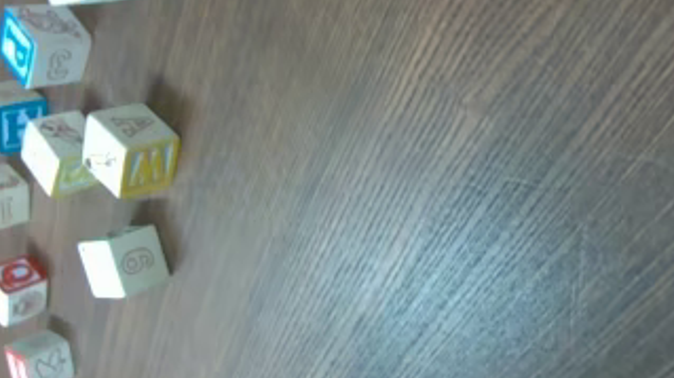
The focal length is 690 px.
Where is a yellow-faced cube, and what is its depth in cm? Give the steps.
Pixel: (129, 138)
Opposite edges: (83, 150), (178, 150)
Apparent size = 178 - 83 = 95 px
Physical size ≈ 4.3 cm
Depth = focal length × physical size / apparent size = 690 × 4.3 / 95 = 31.2 cm
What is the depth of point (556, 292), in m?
0.23
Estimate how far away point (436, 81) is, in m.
0.23
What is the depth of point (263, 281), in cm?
31.7
